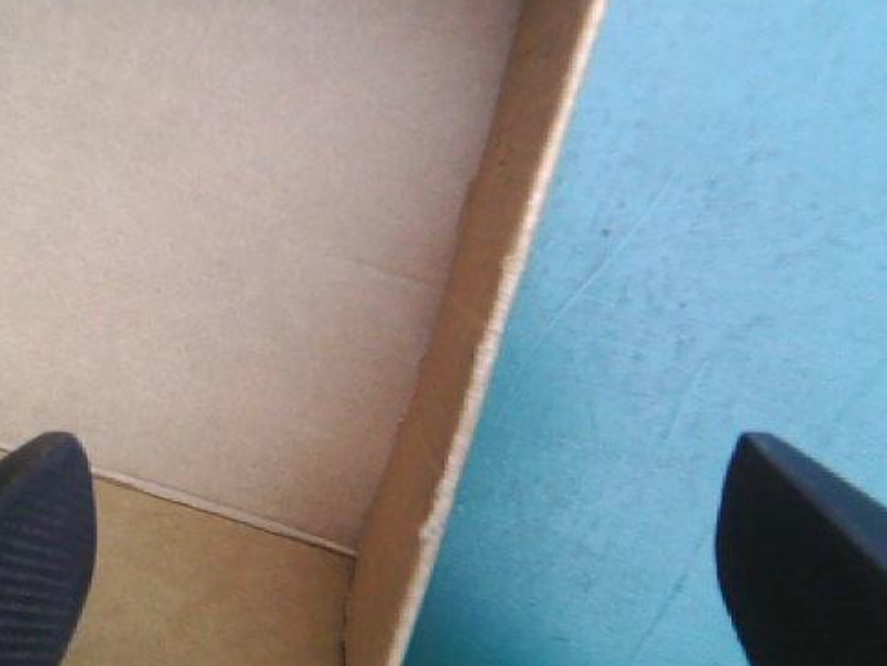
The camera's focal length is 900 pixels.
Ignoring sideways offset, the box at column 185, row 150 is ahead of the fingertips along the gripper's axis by 16.4 centimetres.
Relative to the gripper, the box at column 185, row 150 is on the left.
